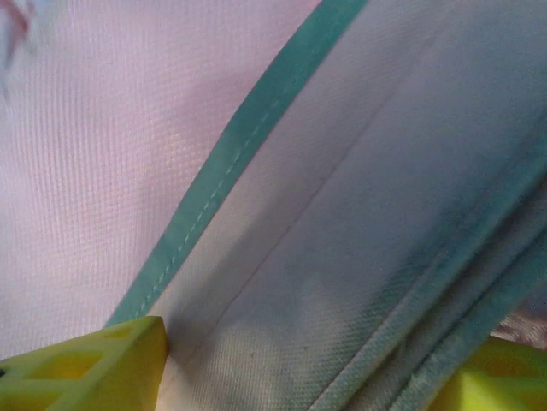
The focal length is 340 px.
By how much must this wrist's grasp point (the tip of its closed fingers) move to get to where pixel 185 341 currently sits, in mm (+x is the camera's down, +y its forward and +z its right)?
(2, 0, -26)

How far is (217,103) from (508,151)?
76 mm

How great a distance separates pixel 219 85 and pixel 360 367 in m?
0.084

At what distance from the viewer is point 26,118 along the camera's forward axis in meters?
0.117

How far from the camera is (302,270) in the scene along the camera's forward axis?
0.079m

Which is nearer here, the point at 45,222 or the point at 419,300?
the point at 419,300

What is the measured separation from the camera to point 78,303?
0.394 feet

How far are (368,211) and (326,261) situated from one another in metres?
0.015

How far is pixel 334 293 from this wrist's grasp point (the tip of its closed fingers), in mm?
28

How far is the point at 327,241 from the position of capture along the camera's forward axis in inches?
3.03

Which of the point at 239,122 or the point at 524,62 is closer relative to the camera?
the point at 524,62

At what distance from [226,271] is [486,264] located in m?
0.060

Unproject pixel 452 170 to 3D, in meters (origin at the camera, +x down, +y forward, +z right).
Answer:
(-0.008, 0.067, 0.036)

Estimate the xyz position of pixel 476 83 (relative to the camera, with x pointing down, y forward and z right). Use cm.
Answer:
(-2.5, 6.7, 4.1)

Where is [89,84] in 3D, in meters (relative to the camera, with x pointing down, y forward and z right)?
(-0.042, 0.112, -0.062)

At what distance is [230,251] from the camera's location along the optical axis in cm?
9.1

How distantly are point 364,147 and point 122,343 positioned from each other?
0.229 ft

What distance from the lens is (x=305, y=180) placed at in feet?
0.271

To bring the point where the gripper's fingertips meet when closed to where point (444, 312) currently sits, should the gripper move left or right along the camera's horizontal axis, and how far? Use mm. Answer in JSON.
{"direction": "right", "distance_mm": 31}

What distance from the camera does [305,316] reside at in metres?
0.076

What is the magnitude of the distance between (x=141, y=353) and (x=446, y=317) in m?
0.067

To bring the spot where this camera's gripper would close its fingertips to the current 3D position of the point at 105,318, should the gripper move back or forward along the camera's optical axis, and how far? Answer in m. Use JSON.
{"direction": "forward", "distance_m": 0.024}

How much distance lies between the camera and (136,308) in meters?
0.107

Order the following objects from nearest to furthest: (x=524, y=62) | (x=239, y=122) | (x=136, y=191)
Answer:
1. (x=524, y=62)
2. (x=239, y=122)
3. (x=136, y=191)

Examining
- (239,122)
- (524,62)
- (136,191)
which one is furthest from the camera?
(136,191)

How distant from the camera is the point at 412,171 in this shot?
0.230 feet

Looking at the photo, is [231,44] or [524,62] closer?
[524,62]
